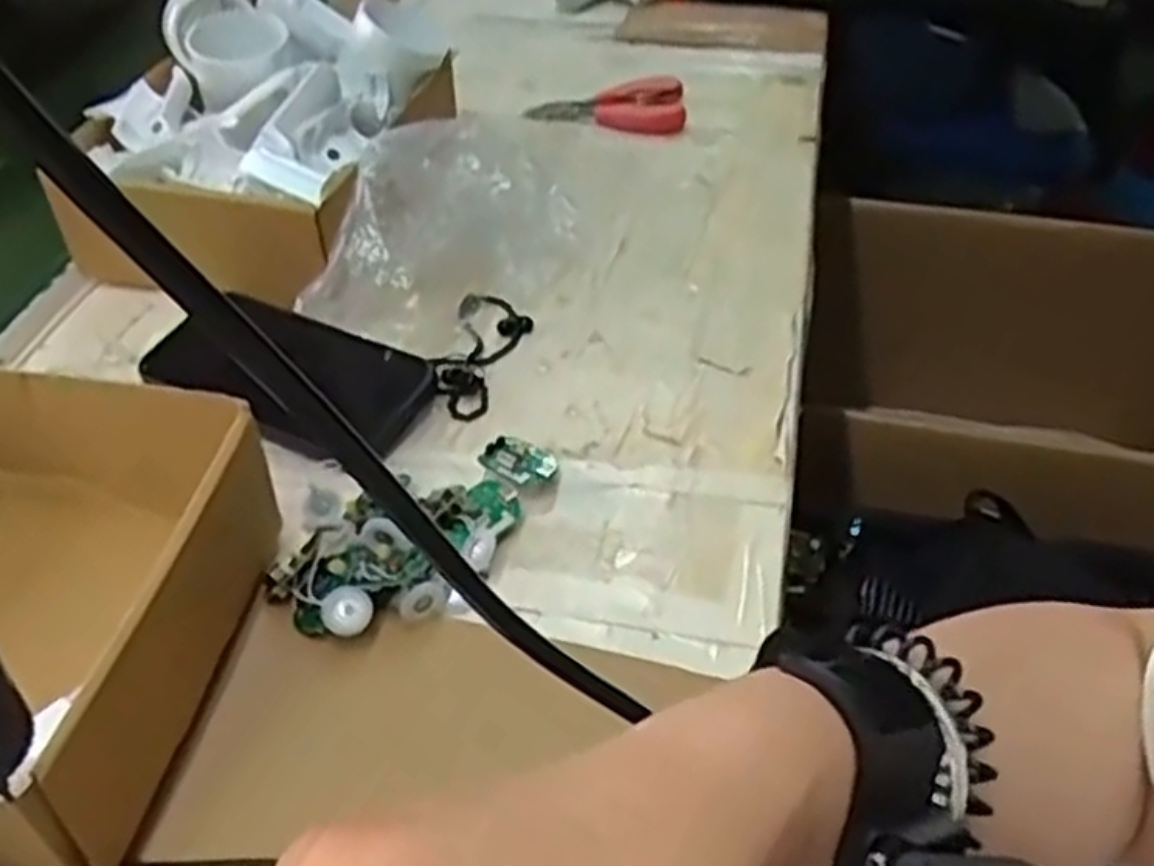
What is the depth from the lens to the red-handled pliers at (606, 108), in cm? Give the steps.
Edges: (525, 110), (686, 110)
Physical span parallel to the image plane ~ 11.7 cm
Span in pixels = 686 - 525 = 161 px
Focal length ~ 1060 px
Distance from the camera = focal length * physical span / span in pixels = 1060 * 11.7 / 161 = 77.0 cm
